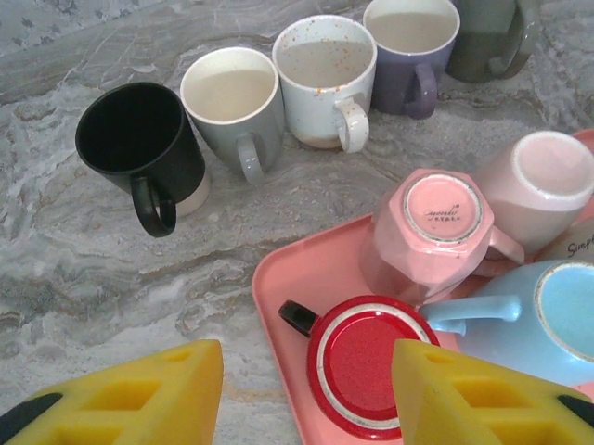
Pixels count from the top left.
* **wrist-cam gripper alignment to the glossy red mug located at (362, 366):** 34 mm to the right, 97 mm down
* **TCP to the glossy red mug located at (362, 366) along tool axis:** 88 mm
